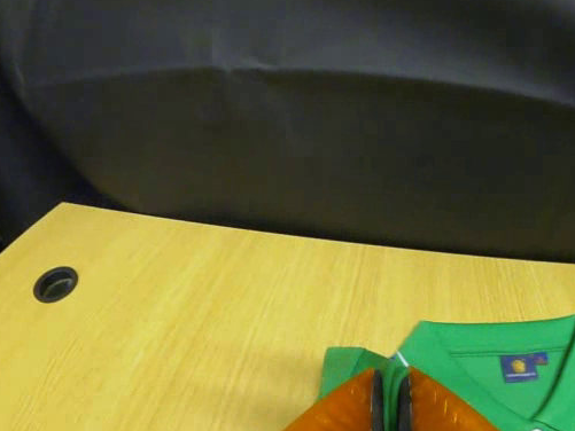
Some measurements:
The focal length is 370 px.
What distance separates pixel column 467, row 219 from the camera in centimeters? Leave out the unit. 31
Along the viewing direction, how far away is pixel column 179, row 313 in centimeters? Leave out the unit. 28
How far is pixel column 449, row 386 from me, looking through this camera in centimeters? Leave out the unit. 19
Which object has the greater depth, pixel column 515, row 326 or pixel column 412, row 133? pixel column 412, row 133
Depth-wise, pixel column 162, row 421 or pixel column 450, row 118: which comes first? pixel column 162, row 421
Please compute the straight-line distance between pixel column 450, row 118 and pixel column 515, row 326. (Unit: centimeters) Leave out the unit. 20
